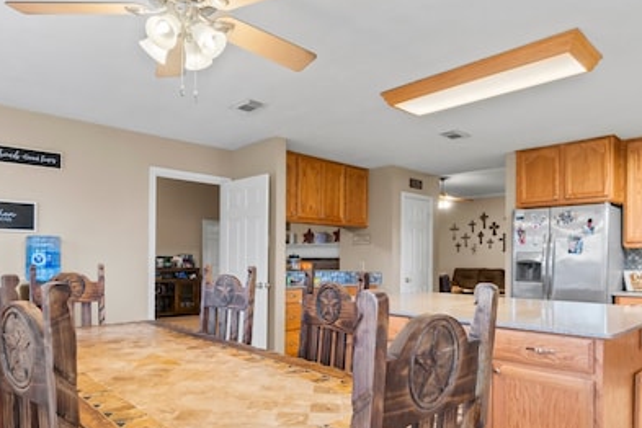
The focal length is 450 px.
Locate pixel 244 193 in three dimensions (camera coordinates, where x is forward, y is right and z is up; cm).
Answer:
(497, -84, 20)

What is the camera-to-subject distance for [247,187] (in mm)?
4922

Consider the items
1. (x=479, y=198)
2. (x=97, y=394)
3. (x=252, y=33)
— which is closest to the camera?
(x=97, y=394)

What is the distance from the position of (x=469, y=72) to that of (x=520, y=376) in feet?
6.26

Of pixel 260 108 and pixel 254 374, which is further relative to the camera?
pixel 260 108

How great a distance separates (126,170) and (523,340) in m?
3.87

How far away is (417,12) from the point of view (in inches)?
96.5

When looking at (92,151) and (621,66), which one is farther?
(92,151)

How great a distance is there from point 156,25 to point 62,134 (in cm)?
275

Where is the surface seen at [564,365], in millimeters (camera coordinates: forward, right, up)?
(1934, 1069, -671)

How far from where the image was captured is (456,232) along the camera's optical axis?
9634mm

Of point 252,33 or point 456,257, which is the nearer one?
point 252,33

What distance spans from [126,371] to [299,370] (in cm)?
61

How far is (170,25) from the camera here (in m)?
1.94

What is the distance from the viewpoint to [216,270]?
8.56 m

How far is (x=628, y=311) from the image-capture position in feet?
8.34

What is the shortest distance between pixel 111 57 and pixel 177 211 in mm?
5832

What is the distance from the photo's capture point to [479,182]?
25.3 feet

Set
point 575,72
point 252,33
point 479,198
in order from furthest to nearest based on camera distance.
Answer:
point 479,198 > point 575,72 > point 252,33

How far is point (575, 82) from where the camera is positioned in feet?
10.9

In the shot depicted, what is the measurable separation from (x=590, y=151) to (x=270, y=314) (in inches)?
145

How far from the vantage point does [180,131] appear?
461 cm

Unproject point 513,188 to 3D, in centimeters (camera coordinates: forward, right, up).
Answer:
(526, 220, 26)
